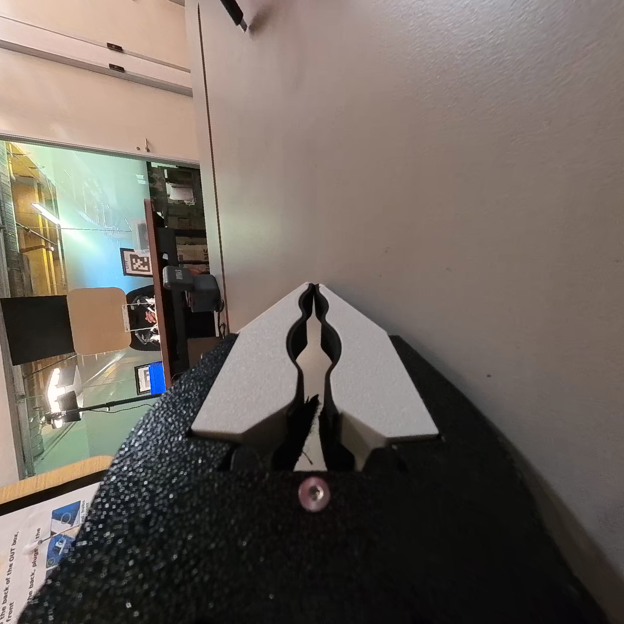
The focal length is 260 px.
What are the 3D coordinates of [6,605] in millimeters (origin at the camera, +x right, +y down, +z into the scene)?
(-320, 307, 274)

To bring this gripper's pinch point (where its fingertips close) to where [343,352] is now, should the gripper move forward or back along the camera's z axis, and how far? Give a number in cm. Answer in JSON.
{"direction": "back", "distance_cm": 6.4}

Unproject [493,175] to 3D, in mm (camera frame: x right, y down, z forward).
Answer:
(48, -36, 69)

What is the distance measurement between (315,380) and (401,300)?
0.304 feet

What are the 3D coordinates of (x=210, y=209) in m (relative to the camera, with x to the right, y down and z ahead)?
(-0.194, -0.196, 0.501)

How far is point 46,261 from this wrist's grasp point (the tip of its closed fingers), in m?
4.180

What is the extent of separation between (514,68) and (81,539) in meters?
0.135

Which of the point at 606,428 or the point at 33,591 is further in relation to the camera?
the point at 33,591

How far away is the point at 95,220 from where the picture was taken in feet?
10.312

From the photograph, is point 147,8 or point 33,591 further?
point 147,8

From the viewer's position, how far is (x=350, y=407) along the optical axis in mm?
70

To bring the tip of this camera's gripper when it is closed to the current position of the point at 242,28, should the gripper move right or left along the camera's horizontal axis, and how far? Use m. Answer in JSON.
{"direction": "left", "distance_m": 0.059}

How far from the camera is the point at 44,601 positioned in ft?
0.133

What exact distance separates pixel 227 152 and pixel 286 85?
0.626ft

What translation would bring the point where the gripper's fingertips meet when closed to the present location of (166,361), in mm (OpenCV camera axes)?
(-821, 297, 1328)

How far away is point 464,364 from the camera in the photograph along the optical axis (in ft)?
0.267

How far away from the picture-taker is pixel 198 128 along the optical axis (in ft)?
1.741

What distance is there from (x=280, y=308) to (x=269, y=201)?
141 millimetres

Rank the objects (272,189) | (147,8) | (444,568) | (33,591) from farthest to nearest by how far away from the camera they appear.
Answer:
1. (147,8)
2. (33,591)
3. (272,189)
4. (444,568)

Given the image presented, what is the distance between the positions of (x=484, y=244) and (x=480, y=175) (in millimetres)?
19

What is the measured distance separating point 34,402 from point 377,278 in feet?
14.391

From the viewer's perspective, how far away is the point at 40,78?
2891 mm

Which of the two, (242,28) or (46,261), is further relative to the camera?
(46,261)

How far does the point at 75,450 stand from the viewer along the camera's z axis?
311.8 cm

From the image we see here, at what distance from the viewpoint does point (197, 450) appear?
0.198ft

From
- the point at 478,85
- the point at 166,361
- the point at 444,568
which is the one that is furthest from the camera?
the point at 166,361

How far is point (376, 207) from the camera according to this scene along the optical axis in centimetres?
10.9
